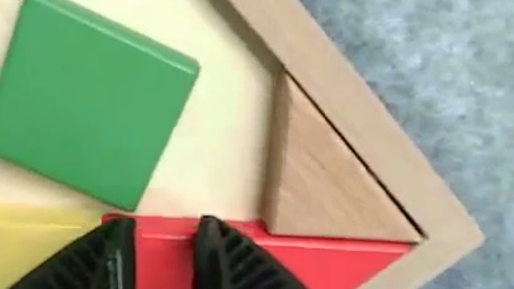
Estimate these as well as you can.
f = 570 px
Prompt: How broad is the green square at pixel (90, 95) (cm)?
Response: 3.5 centimetres

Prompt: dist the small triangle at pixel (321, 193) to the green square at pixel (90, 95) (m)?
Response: 0.052 metres

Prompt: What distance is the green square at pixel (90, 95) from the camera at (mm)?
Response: 112 millimetres

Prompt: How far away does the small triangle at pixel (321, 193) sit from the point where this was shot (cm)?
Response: 12.0 centimetres

